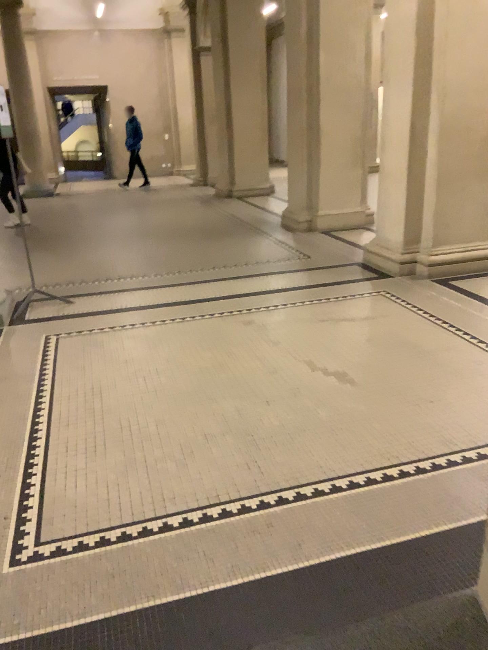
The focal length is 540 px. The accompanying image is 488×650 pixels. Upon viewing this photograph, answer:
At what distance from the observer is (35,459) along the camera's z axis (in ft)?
8.36

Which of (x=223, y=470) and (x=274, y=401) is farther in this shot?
(x=274, y=401)

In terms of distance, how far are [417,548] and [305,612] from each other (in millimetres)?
496

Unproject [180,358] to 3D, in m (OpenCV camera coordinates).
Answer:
(-0.41, 0.27, 3.59)

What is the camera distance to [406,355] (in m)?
3.48

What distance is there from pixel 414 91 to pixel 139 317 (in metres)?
3.11

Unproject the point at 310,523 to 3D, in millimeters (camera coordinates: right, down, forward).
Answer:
(257, 786, 2080)

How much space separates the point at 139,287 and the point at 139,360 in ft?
5.10

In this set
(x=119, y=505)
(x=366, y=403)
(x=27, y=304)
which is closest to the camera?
(x=119, y=505)

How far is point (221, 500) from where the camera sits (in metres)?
2.22

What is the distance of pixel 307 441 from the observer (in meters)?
2.61

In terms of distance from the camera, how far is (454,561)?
1.87 metres

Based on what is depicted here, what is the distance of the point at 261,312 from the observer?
4391mm

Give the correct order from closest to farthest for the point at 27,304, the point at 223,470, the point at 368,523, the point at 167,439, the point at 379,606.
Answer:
the point at 379,606 < the point at 368,523 < the point at 223,470 < the point at 167,439 < the point at 27,304

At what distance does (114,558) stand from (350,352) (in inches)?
82.5

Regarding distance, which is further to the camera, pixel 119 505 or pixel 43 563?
pixel 119 505

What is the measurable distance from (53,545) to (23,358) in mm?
1943

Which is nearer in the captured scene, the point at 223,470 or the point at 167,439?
the point at 223,470

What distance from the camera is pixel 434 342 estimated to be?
3.66m

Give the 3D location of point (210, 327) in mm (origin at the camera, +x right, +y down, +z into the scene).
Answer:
(-241, 73, 4102)

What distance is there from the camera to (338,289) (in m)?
4.87

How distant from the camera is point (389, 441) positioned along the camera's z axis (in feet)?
8.44

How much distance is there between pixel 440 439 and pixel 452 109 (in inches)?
133
